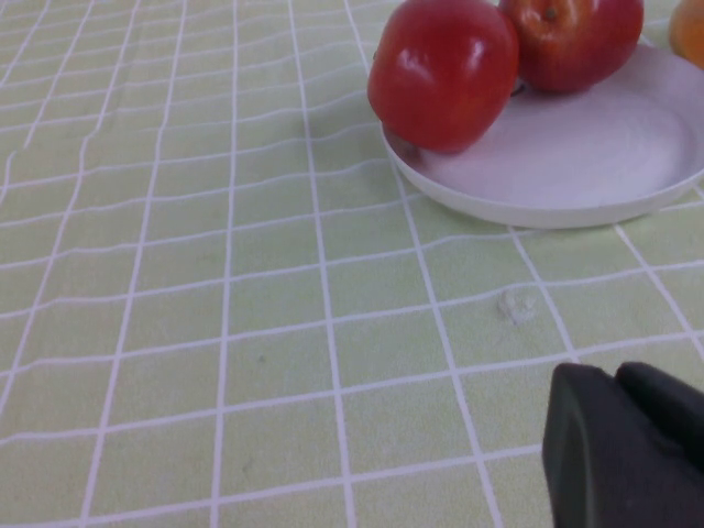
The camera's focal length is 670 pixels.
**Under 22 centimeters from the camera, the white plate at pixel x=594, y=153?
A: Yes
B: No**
B: No

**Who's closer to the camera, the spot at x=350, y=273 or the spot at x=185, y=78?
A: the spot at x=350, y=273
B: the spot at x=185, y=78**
A: the spot at x=350, y=273

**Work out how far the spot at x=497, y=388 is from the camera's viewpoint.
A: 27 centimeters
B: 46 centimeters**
A: 27 centimeters

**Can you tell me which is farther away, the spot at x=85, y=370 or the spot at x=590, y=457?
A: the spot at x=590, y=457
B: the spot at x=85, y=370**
B: the spot at x=85, y=370

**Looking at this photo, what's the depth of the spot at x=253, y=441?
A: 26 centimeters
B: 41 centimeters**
A: 26 centimeters

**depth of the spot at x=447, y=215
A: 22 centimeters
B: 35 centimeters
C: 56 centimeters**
B: 35 centimeters

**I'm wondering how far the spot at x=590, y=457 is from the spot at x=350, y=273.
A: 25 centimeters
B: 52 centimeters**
A: 25 centimeters

